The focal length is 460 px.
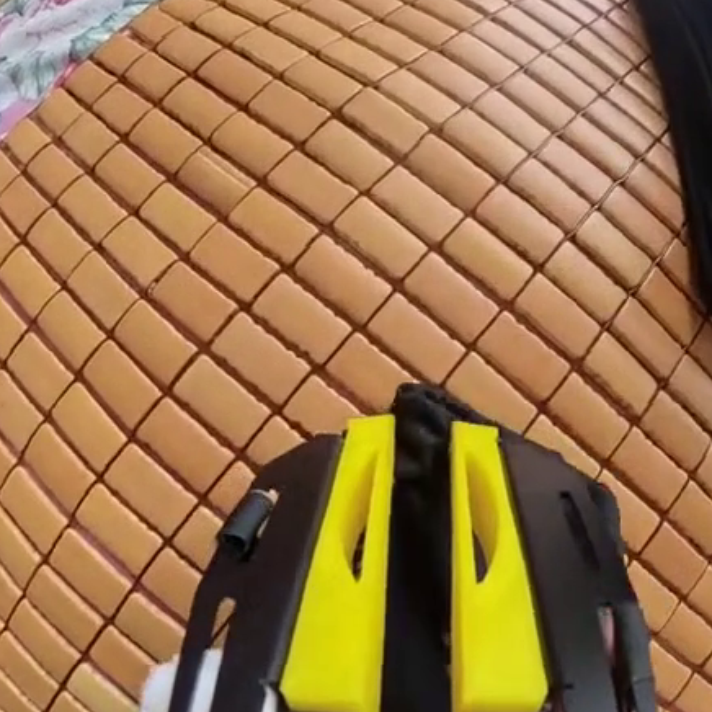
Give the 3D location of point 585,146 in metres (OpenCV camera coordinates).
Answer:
(0.135, -0.134, 0.246)

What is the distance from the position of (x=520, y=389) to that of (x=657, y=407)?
0.271ft

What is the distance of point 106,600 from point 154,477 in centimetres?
7.2

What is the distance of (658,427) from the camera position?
0.212 metres

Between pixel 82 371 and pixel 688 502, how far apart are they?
339 millimetres

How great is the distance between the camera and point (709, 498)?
202 millimetres

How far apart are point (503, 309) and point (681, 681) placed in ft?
0.807

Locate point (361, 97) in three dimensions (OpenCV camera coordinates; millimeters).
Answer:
(-1, -153, 252)

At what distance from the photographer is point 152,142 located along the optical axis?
25.1cm

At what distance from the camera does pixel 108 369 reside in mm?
224

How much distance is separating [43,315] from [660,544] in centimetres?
36.6

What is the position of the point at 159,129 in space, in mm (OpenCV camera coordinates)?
(-121, -138, 253)

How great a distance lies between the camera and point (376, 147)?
24.6 cm

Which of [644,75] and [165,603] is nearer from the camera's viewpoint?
[165,603]

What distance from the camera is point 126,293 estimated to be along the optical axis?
0.763 feet

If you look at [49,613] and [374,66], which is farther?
[374,66]

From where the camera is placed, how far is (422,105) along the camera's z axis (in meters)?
0.251

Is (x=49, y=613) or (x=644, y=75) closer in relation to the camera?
(x=49, y=613)

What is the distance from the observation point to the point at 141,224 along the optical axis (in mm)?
241

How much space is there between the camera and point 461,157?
0.798ft

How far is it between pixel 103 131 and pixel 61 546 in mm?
242
